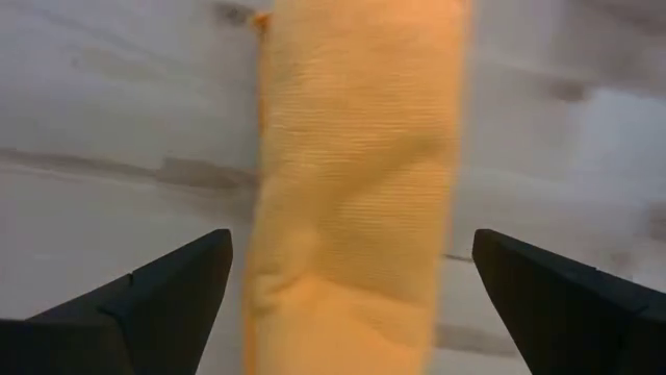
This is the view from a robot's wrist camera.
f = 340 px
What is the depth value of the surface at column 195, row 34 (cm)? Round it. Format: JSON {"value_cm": 14}
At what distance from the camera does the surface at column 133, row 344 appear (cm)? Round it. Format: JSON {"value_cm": 6}
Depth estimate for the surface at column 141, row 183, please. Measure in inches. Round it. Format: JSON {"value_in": 6}
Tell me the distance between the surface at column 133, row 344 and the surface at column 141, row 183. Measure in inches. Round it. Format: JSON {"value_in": 4}
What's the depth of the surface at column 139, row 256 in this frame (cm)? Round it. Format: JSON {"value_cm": 16}
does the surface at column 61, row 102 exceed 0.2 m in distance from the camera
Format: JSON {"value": false}
